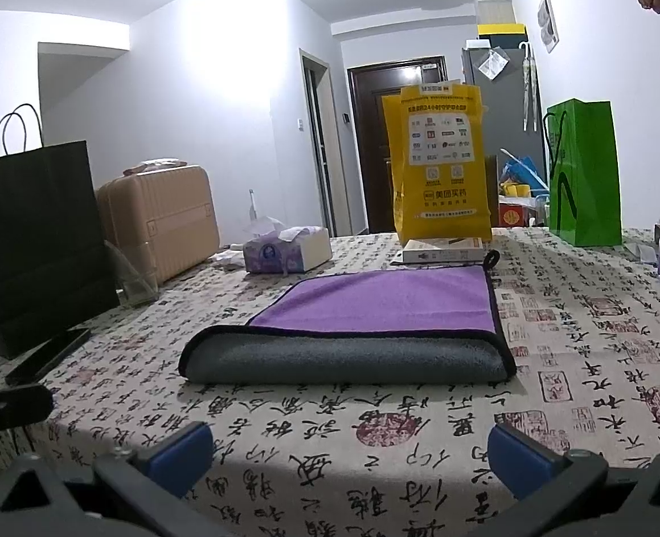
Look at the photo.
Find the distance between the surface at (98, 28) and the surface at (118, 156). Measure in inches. 49.4 in
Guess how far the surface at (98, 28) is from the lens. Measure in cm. 285.8 cm
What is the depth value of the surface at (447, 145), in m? 0.715 m
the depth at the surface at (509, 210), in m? 2.063 m
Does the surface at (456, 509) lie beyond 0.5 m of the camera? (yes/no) no
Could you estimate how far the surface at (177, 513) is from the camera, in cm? 6.0 cm
